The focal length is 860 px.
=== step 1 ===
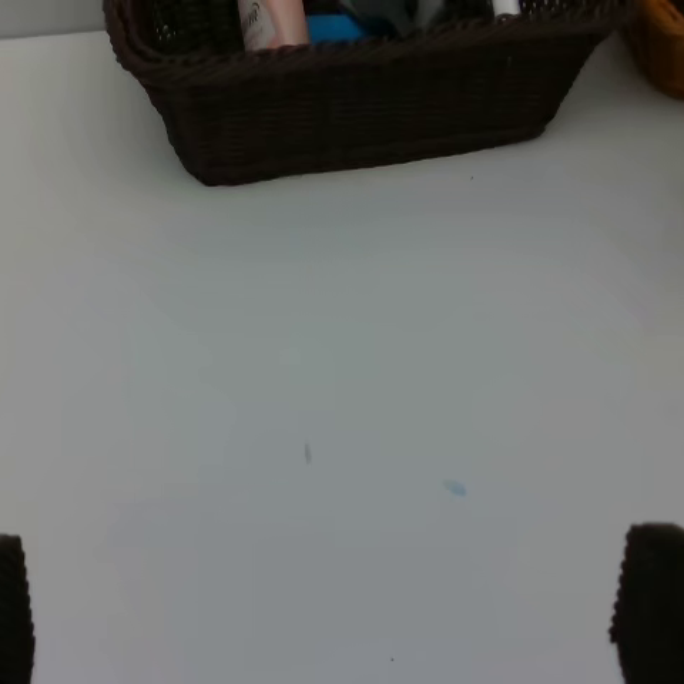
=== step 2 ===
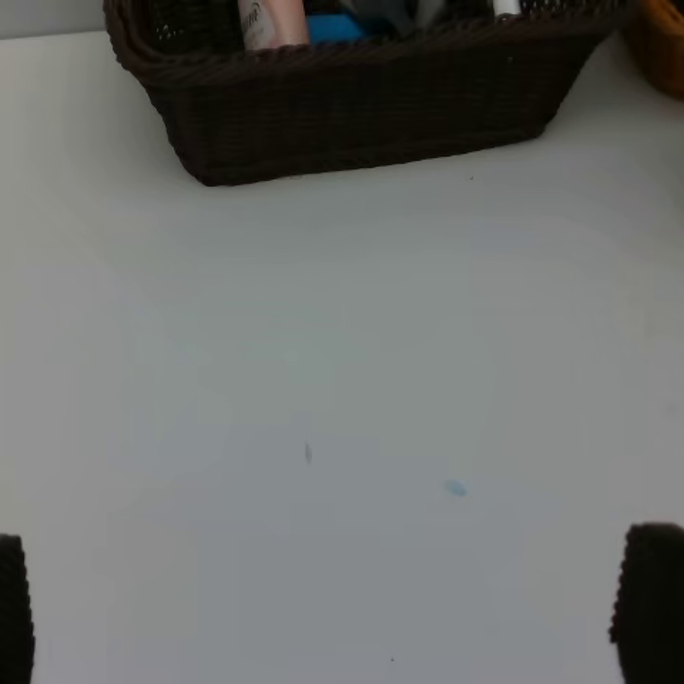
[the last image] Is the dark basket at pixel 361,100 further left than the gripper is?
No.
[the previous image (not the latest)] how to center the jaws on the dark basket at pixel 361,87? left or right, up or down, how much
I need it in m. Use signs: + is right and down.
(+0.035, -0.019)
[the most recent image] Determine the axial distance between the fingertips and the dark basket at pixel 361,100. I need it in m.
0.414
